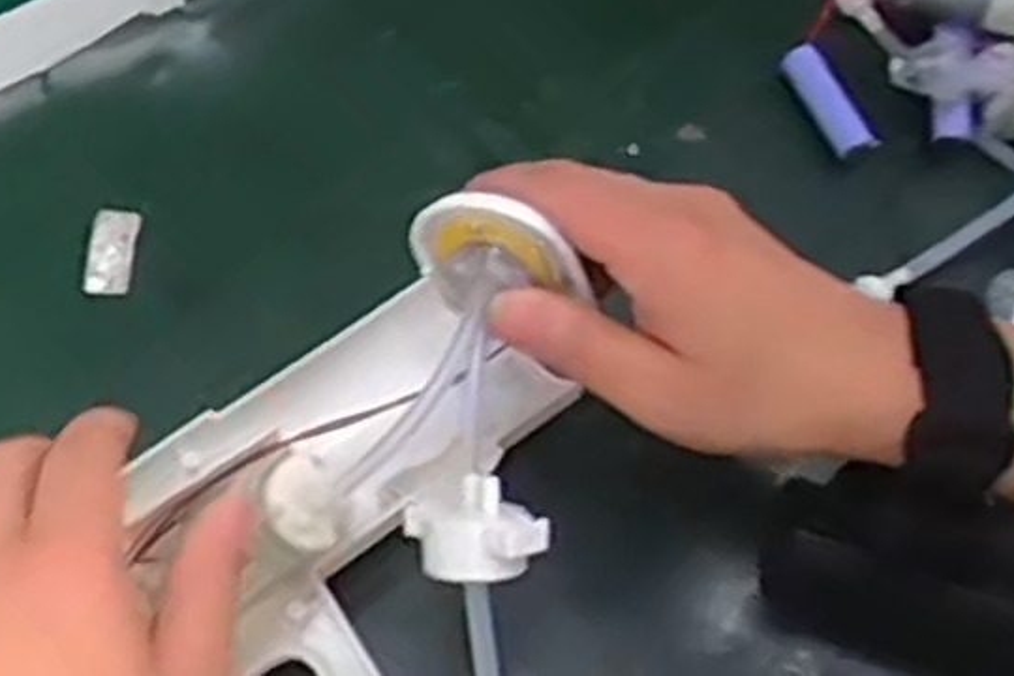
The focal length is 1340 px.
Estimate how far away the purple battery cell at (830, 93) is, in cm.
52.5
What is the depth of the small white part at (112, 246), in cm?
48.8
